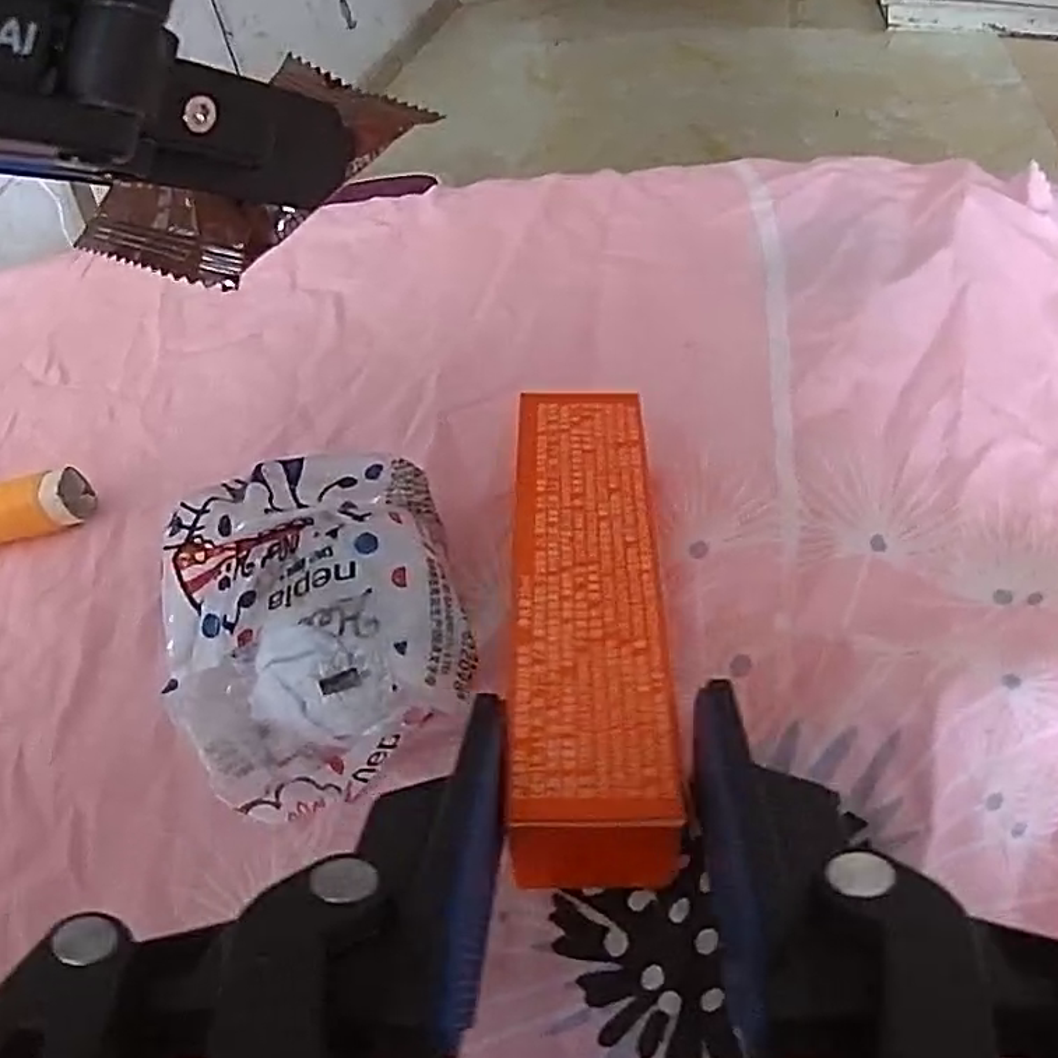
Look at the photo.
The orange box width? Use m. 0.024 metres.
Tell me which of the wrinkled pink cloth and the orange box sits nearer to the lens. The orange box.
